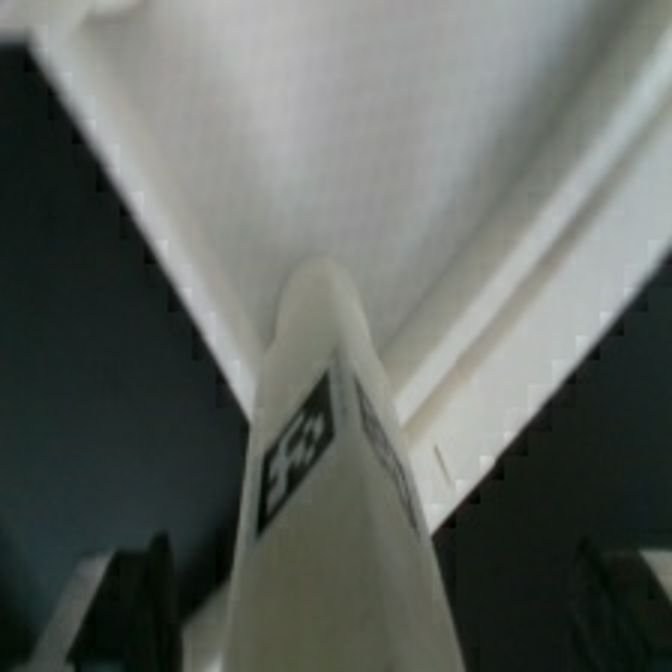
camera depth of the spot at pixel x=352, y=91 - 16.8 cm.
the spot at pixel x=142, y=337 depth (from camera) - 17.9 cm.
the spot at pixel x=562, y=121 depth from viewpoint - 16.9 cm.
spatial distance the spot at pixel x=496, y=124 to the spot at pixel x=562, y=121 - 2.2 cm.
